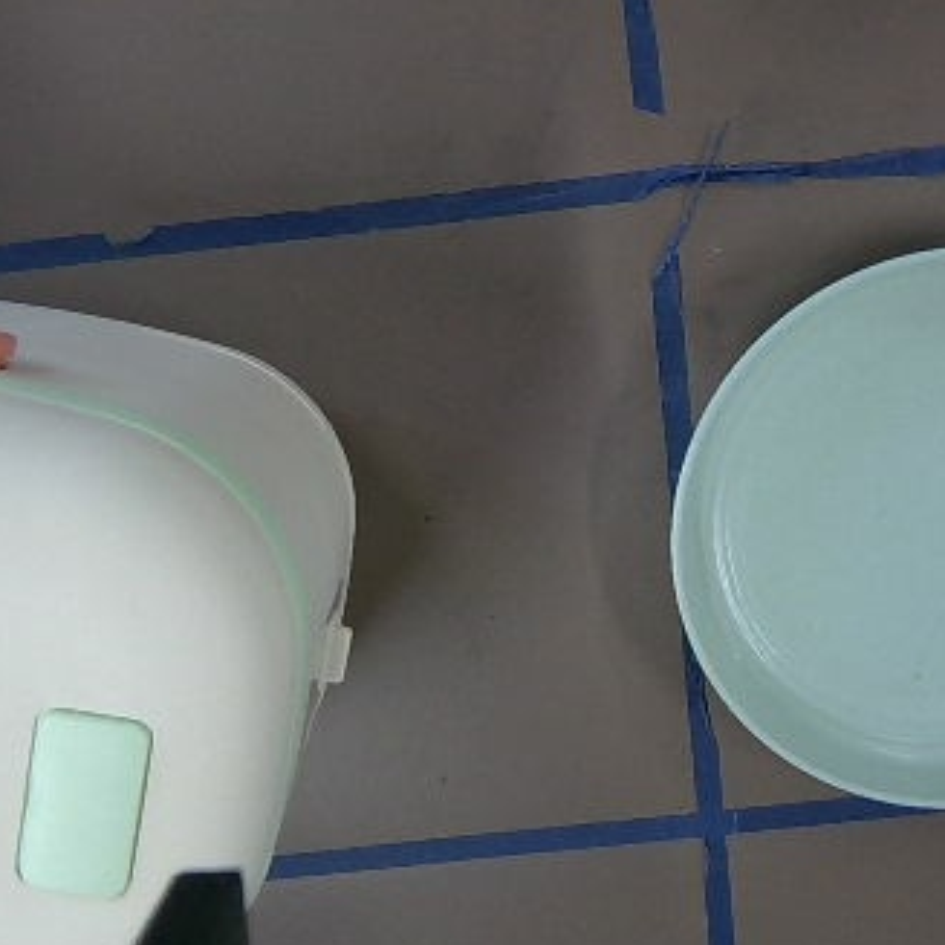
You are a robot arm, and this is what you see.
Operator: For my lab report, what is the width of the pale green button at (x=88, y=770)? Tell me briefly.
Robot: The pale green button at (x=88, y=770) measures 2.5cm across.
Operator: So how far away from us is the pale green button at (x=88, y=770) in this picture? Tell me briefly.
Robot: Relative to the camera, the pale green button at (x=88, y=770) sits at a depth of 29.9cm.
